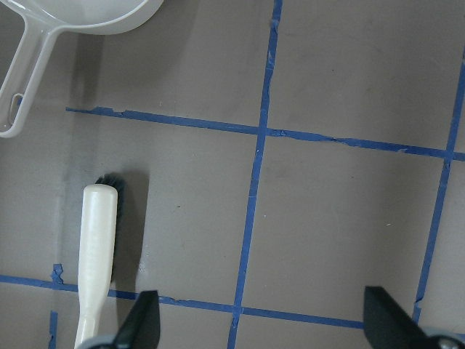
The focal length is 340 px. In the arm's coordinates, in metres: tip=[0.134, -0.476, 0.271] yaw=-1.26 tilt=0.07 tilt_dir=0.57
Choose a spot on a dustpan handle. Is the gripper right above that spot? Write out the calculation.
Dustpan handle: pixel (18, 90)
Spot straight below the gripper: (247, 209)
Gap right in the image: about -0.243 m
Gap up in the image: about 0.144 m
Image right, in the arm's axes = (cos(yaw), sin(yaw)) = (cos(-1.26), sin(-1.26)) = (0.306, -0.952)
Image up, in the arm's axes = (-sin(yaw), cos(yaw)) = (0.952, 0.306)
Move = gap right * image right + gap up * image up = -0.243 * (0.306, -0.952) + 0.144 * (0.952, 0.306) = (0.063, 0.275) m
New position = tip + move = (0.134, -0.476) + (0.063, 0.275) = (0.197, -0.201) m
Distance to move = sqrt(0.063^2 + 0.275^2) = 0.282 m
Lined up (within 0.02 m)? 0.282 >= 0.02, so no
